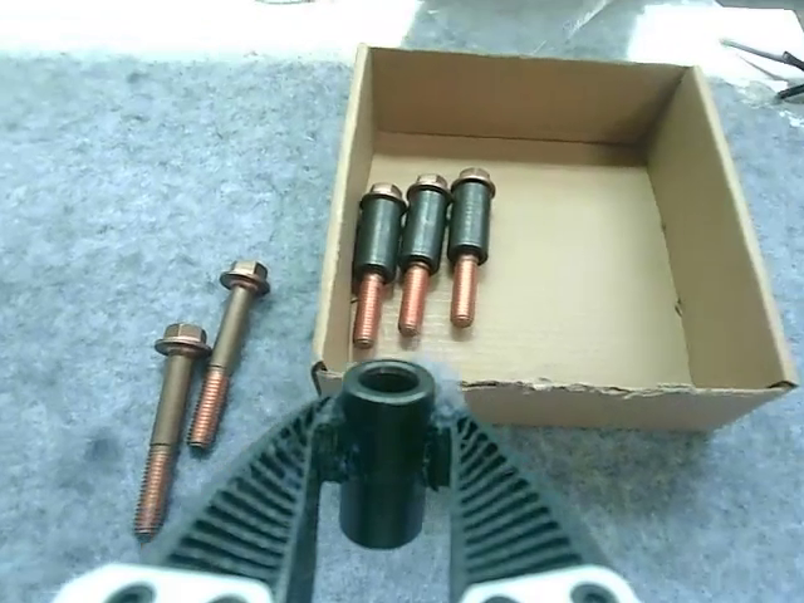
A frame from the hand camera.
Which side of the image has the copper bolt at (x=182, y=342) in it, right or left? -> left
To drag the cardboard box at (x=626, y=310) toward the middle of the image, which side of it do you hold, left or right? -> left
